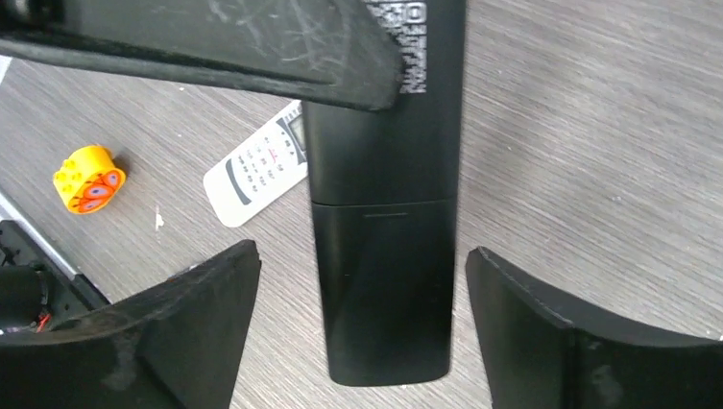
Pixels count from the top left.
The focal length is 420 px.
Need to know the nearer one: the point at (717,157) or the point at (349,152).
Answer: Going with the point at (349,152).
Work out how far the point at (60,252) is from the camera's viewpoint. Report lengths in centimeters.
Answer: 44.5 cm.
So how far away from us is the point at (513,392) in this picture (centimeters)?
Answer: Depth: 10.0 cm.
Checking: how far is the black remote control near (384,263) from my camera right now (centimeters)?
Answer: Looks like 11.1 cm.
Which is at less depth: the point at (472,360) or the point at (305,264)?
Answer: That would be the point at (472,360).
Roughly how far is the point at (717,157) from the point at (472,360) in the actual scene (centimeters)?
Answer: It's about 19.3 cm.
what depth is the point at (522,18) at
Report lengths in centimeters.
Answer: 28.5 cm from the camera.
